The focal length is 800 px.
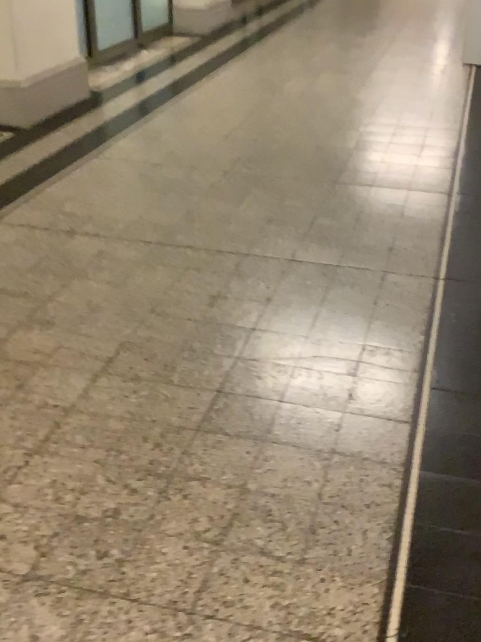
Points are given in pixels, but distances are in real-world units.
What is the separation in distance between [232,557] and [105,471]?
46 cm

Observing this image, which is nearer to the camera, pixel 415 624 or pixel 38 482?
pixel 415 624

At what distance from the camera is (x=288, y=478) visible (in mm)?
2192

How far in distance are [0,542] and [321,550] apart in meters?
0.77

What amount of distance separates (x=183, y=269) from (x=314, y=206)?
0.91 meters

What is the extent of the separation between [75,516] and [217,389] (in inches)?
25.6

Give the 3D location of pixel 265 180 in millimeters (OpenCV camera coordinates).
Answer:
(135, -752, 4229)

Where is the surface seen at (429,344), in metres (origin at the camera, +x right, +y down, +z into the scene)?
(0.66, 0.08, 2.77)

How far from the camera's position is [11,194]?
406 cm

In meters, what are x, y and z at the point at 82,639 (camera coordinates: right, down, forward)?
(-0.33, 0.67, 1.78)

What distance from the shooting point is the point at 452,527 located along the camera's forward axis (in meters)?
2.03

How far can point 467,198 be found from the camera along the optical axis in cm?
398

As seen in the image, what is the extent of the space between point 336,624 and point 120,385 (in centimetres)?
109

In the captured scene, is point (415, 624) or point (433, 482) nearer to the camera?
point (415, 624)

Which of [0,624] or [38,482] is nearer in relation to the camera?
[0,624]

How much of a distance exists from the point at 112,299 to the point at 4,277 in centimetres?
50

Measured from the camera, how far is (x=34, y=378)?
2.63 meters

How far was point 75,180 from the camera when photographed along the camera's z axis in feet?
13.9

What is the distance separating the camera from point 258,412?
246 cm

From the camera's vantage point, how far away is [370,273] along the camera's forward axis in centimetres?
324

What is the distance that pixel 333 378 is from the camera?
2609 millimetres
